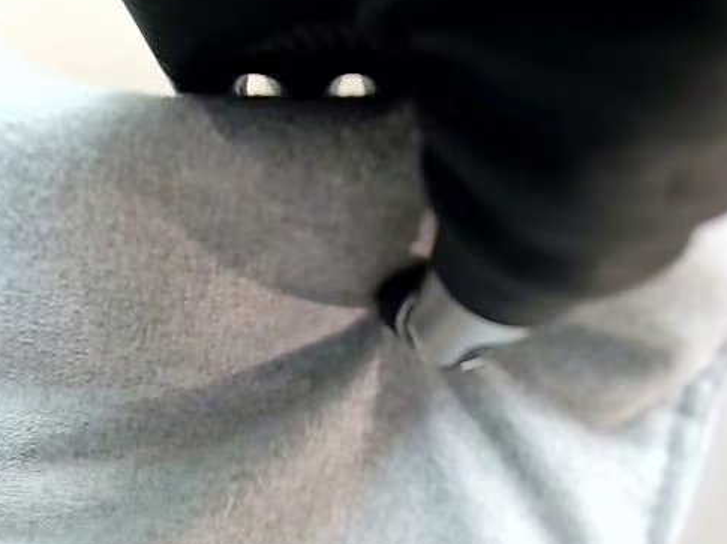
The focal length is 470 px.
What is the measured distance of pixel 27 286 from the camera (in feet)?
0.337

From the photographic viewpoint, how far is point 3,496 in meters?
0.104

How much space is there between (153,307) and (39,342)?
0.023 metres

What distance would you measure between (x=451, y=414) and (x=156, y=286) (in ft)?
0.263

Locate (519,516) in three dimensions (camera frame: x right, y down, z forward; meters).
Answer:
(0.040, 0.063, 0.116)

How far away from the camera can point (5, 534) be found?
0.339ft

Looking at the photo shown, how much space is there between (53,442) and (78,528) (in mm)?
20

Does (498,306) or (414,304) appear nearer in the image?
(498,306)

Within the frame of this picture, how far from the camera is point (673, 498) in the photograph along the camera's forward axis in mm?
120

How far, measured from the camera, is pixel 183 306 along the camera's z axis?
0.110 meters

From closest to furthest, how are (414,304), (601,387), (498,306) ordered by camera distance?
(498,306)
(414,304)
(601,387)

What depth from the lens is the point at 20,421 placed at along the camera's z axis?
10.3 cm

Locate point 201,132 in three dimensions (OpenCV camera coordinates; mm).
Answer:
(-36, -31, 108)

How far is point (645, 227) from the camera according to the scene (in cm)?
6.2

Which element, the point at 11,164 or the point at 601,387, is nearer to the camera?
the point at 11,164

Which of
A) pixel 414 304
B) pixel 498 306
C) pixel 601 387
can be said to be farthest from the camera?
pixel 601 387

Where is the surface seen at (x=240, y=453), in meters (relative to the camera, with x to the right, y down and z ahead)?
(-0.029, 0.043, 0.111)

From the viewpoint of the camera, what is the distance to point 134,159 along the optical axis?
0.108 metres

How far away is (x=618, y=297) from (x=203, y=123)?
0.120m

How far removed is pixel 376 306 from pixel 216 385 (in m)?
0.043

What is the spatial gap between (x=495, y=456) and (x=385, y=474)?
0.098ft

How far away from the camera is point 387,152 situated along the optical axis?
0.108m

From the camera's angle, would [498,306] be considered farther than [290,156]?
No
